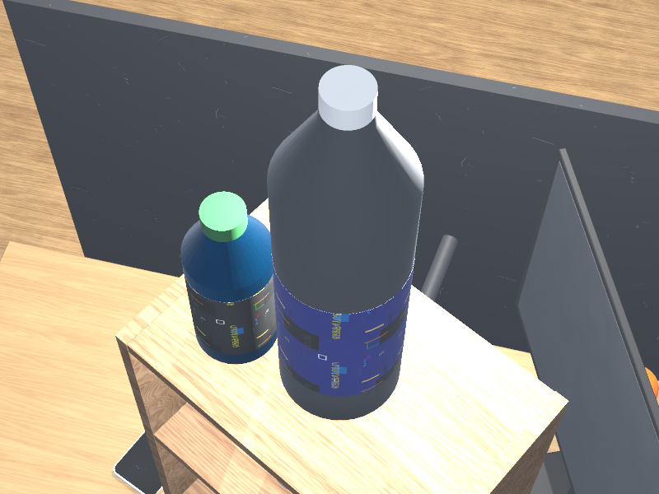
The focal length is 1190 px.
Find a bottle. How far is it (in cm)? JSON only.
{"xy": [343, 249], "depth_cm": 64.5}
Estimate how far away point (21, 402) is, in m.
1.575
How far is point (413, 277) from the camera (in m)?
1.880
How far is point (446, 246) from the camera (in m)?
1.624
